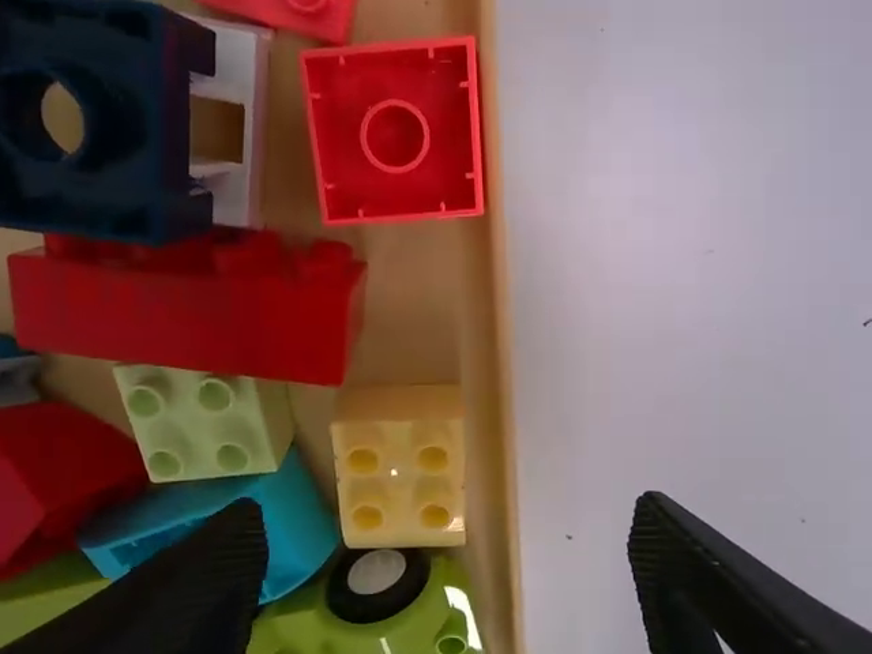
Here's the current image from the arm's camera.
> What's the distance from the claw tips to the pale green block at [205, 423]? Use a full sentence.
From the end effector fingertips to the pale green block at [205, 423] it is 6.6 cm.
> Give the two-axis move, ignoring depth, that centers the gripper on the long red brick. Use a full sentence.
Aligning the claw with the long red brick in the gripper frame takes 5.2 cm to the left and 3.2 cm up.
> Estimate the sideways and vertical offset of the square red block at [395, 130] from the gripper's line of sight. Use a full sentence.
Aligning the claw with the square red block at [395, 130] in the gripper frame takes 1.0 cm to the left and 6.3 cm up.
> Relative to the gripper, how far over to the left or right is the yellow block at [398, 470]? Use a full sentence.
With respect to the gripper tips, the lateral displacement of the yellow block at [398, 470] is 1.2 cm to the left.
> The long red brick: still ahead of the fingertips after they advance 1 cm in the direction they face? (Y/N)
Y.
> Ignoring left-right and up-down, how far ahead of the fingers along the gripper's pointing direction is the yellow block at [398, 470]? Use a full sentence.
Projected onto the approach axis, the distance from the fingertips to the yellow block at [398, 470] comes to 3.2 cm.
